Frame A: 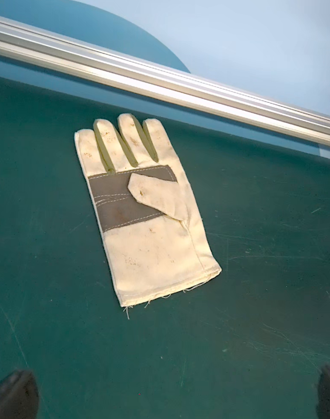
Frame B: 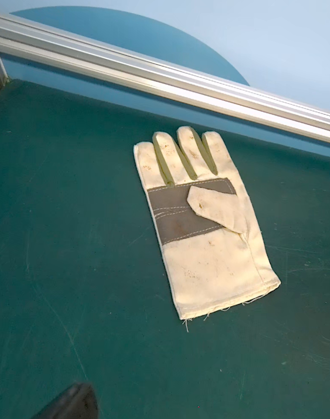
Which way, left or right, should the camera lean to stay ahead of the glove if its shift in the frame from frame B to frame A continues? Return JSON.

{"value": "left"}

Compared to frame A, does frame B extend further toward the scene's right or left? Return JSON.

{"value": "left"}

